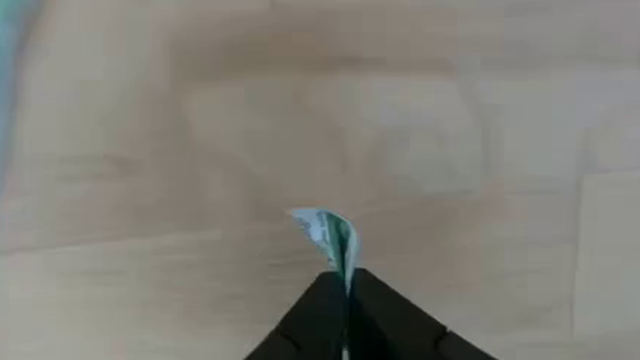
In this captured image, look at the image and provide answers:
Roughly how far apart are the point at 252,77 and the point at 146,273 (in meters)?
0.056

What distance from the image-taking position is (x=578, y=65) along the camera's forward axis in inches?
4.29

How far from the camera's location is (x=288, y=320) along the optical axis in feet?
0.249

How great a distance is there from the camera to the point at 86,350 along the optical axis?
4.83 inches

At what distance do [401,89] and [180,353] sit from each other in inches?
3.47

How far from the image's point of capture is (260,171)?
112 mm

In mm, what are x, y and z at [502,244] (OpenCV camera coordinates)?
(45, 16, 120)

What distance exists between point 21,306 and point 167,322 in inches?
1.51

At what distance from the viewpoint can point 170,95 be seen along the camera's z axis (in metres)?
0.106

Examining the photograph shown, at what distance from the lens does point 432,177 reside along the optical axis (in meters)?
0.114

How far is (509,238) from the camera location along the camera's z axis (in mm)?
119

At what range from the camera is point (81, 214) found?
11.3cm

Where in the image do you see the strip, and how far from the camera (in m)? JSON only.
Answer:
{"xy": [328, 227], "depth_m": 0.116}

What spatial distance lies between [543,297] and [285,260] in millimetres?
67

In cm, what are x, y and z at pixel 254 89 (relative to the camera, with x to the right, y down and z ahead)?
(-1.5, -2.0, 10.7)
